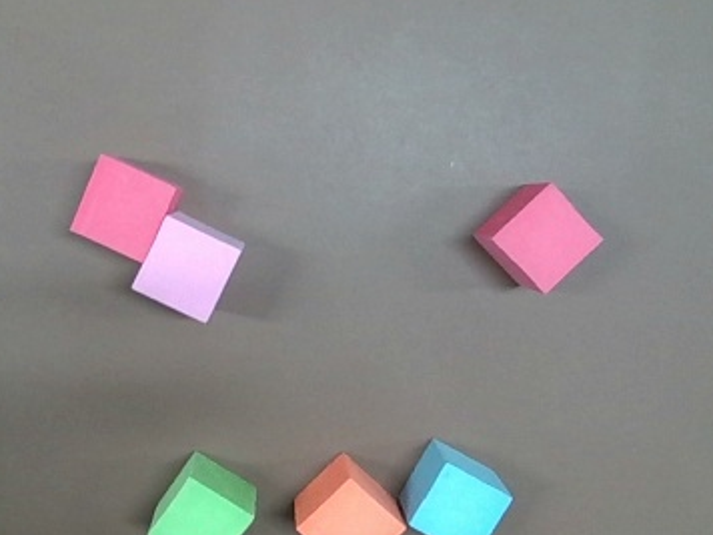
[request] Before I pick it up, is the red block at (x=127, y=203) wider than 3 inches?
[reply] No.
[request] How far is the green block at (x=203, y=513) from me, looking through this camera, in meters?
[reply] About 0.589 meters.
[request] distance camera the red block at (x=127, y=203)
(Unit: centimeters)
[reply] About 54.9 centimeters.
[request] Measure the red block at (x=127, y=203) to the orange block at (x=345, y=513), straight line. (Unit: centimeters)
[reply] About 28.3 centimeters.
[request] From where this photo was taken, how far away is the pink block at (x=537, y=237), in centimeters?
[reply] About 56.0 centimeters.
